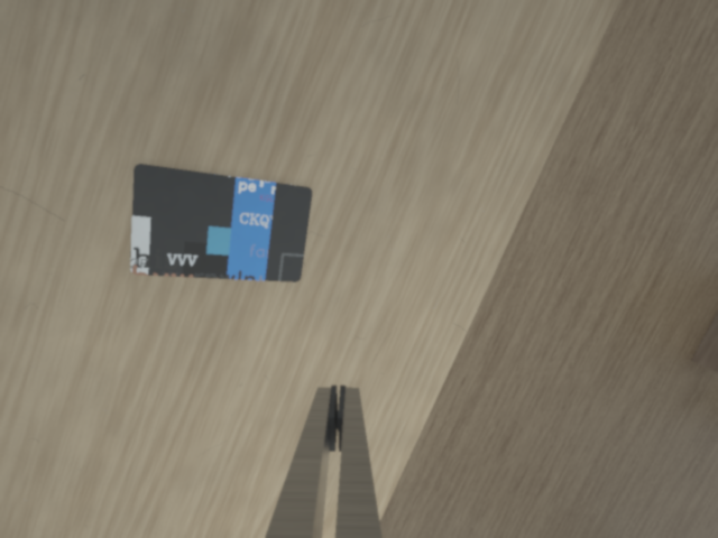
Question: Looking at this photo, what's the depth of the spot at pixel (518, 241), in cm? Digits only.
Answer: 133.2

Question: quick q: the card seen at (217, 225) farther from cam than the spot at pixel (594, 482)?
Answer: no

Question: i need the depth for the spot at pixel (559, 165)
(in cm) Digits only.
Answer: 130.4

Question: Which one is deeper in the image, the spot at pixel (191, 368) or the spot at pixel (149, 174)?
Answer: spot at pixel (191, 368)

